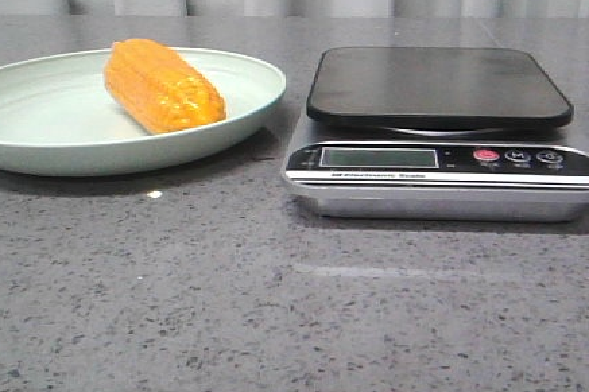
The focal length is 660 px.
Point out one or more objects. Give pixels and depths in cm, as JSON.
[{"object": "orange corn cob", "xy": [161, 89], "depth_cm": 35.1}, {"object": "black silver kitchen scale", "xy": [430, 131], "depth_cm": 32.4}]
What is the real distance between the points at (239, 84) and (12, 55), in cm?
46.2
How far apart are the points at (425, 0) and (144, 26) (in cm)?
34.0
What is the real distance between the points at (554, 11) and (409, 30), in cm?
18.0
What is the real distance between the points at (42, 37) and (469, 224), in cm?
66.8
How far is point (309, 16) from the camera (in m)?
0.838
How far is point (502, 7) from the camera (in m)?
0.799
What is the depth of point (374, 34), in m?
0.768
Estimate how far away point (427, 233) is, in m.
0.292
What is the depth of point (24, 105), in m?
0.433
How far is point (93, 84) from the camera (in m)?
0.469
